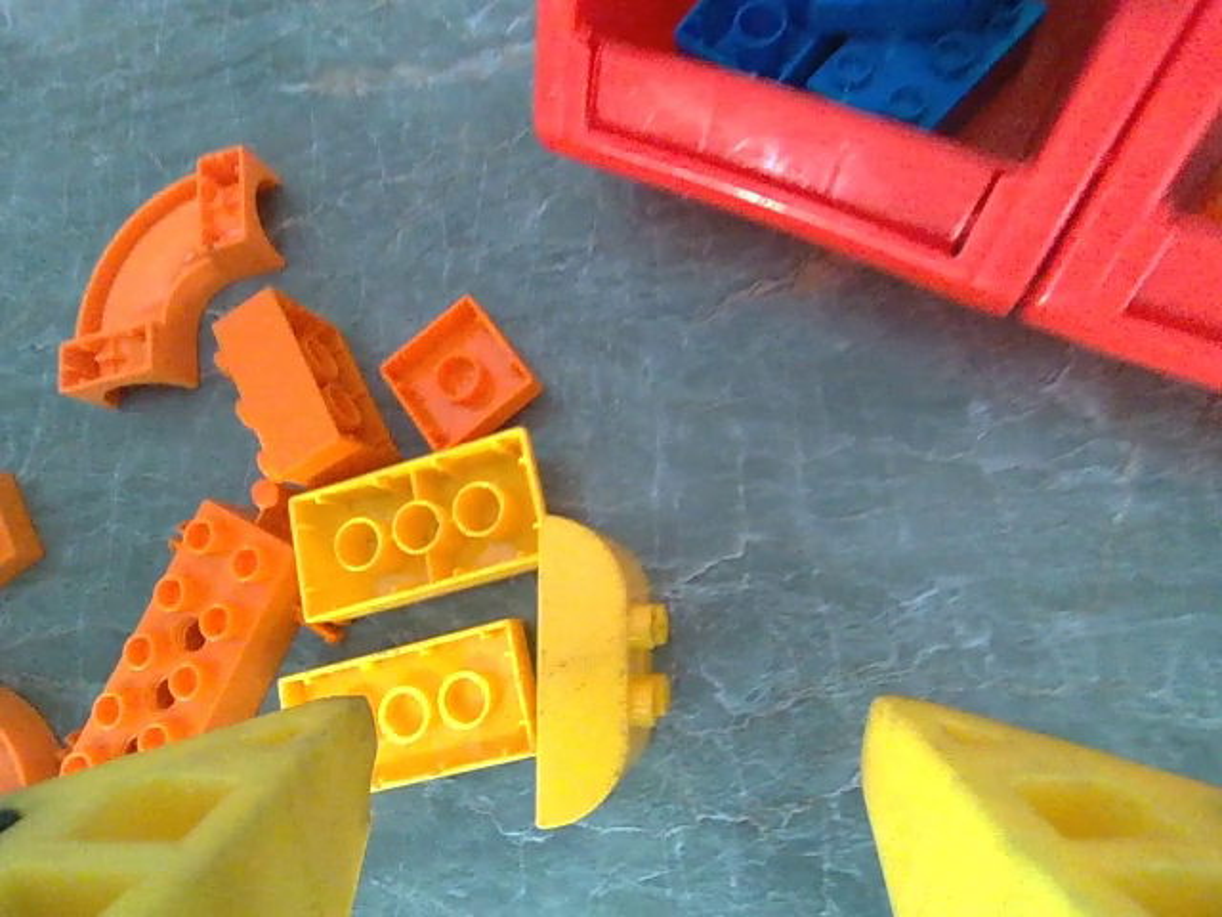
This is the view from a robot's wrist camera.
Q: Looking through the back of a transparency of this image, is the arch at (172,268) on the right or left of the loose legos at (411,526)?
A: right
Q: Which side of the arch at (172,268), right or left from the camera's view, is nearer to the loose legos at (411,526) for a hand to reach in?
A: right
Q: With a gradient filter shading the lower part of the frame, which of the arch at (172,268) or the loose legos at (411,526) receives heavier shading?
A: the loose legos
